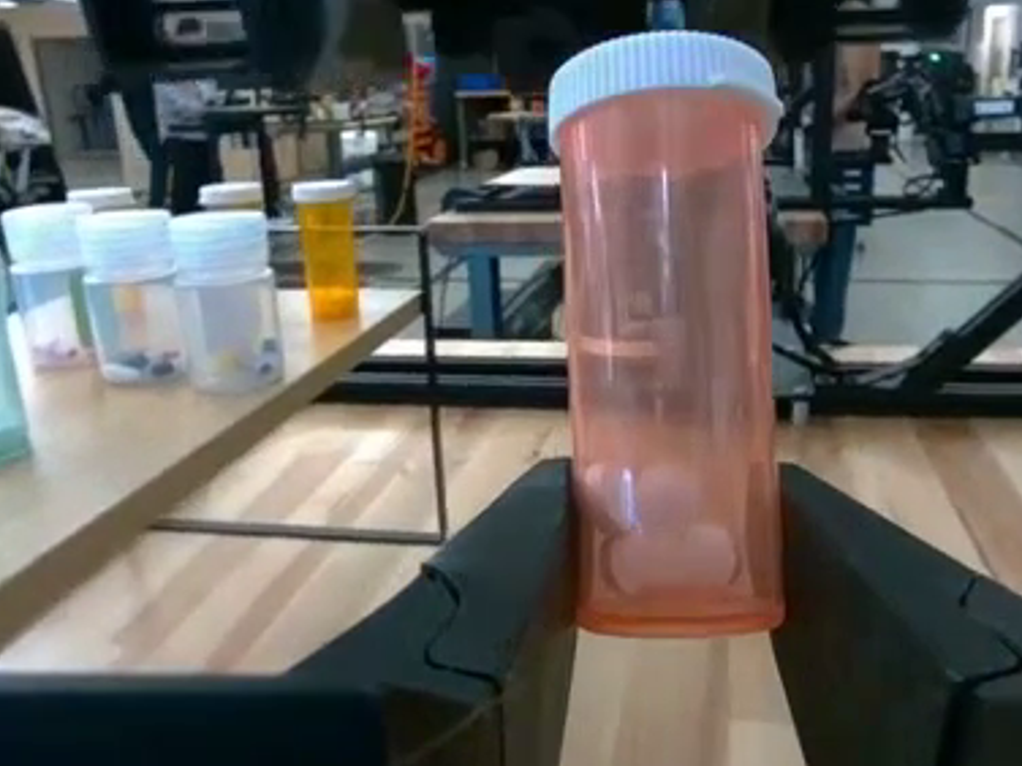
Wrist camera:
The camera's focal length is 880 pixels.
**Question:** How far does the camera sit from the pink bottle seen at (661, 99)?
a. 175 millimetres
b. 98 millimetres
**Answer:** b

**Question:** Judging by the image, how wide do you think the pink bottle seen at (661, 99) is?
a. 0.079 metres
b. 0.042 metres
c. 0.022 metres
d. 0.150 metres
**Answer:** c

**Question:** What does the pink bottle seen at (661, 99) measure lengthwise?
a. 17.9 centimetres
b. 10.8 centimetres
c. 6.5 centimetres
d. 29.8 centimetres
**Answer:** c

